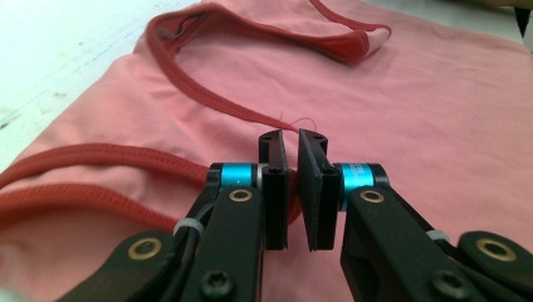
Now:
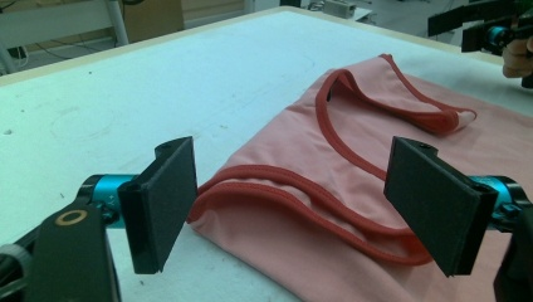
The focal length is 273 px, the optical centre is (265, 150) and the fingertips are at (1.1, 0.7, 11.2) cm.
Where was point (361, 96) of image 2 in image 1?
[248, 25]
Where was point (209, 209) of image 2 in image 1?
[4, 243]
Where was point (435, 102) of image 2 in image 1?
[346, 20]
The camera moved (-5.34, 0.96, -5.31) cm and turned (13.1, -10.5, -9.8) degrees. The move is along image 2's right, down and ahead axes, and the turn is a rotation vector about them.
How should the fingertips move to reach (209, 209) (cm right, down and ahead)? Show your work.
Match in image 1: (4, 243)
Lens distortion: small
With the camera's turn undone = (4, 243) rotated by (-13.1, 10.5, 9.8) degrees = (55, 258)
Parallax in x = 55 − 209 = -154 px
Pixels from centre = 55 − 265 = -210 px
Depth = (focal length × move right − pixels from centre × move ahead) / parallax = (273 × (-5.34) − (-210) × (-5.31)) / (-154) = (-1457.82 − 1115.1) / (-154) = -2572.92 / (-154) = 16.7 cm
Right of the camera = (x − centre x) × depth / focal length = (209 − 265) × 16.7 / 273 = -3.4 cm
Down from the camera = (y − centre y) × depth / focal length = (209 − 150) × 16.7 / 273 = 3.6 cm
Offset = (right, down, depth) − fingertips = (-3.4, 3.6, 16.7) − (1.1, 0.7, 11.2) = (-4.5, 2.9, 5.5) cm
Between the fingers? no
